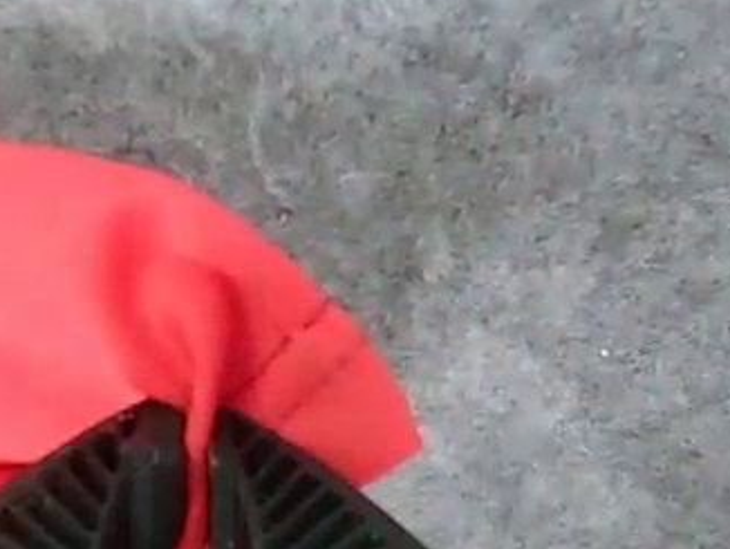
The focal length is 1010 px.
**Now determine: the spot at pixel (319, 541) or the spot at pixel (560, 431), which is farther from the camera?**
Of the two, the spot at pixel (319, 541) and the spot at pixel (560, 431), the farther is the spot at pixel (560, 431).

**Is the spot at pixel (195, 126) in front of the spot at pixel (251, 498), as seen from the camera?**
nope

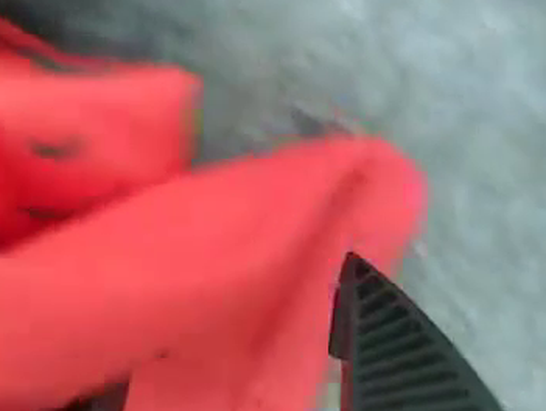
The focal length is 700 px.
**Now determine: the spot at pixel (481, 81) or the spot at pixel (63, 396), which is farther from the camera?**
Of the two, the spot at pixel (481, 81) and the spot at pixel (63, 396), the farther is the spot at pixel (481, 81).

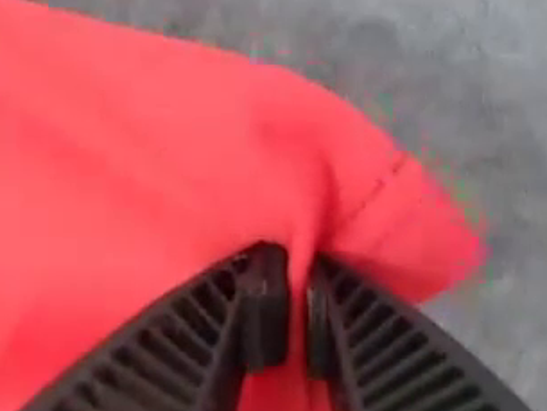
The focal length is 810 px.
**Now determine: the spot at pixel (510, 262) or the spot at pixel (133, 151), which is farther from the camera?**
Of the two, the spot at pixel (510, 262) and the spot at pixel (133, 151), the farther is the spot at pixel (510, 262).

